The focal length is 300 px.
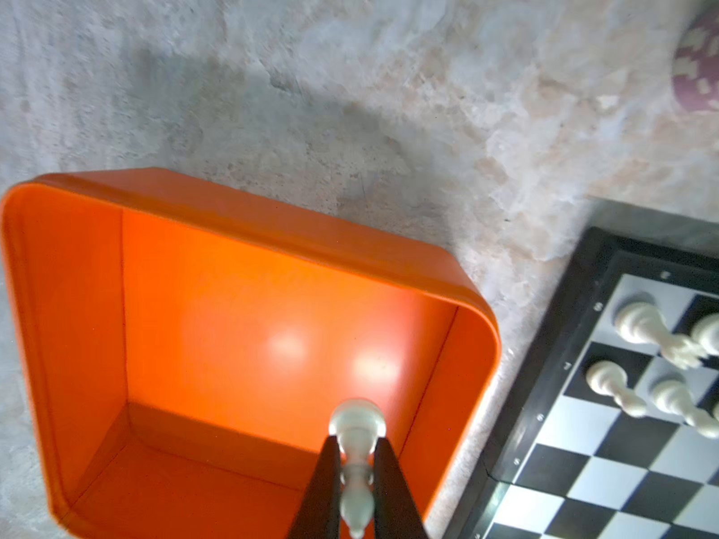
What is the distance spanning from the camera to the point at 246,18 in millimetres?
130

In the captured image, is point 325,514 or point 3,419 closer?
point 325,514

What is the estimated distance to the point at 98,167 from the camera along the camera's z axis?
15.4 cm

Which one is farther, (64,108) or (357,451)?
(64,108)

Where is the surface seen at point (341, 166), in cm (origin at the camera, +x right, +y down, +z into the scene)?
(-0.9, -4.6, 14.6)

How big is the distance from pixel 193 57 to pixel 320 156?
0.225 ft

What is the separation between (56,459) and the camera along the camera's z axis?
5.83 inches

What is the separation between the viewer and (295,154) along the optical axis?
0.146 m

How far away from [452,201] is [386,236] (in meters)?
0.036

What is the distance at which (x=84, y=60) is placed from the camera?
13.9cm

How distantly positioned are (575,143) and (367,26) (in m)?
0.101

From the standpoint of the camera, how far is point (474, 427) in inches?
7.44

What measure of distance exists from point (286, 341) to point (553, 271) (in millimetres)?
146

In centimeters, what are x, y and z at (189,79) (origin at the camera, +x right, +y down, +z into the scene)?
(-7.8, -8.1, 13.9)

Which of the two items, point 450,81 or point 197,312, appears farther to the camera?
point 197,312

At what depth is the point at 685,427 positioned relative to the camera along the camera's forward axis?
0.159 m

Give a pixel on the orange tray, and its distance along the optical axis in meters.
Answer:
[67, 326], 0.138 meters

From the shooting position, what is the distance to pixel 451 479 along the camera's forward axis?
8.03 inches
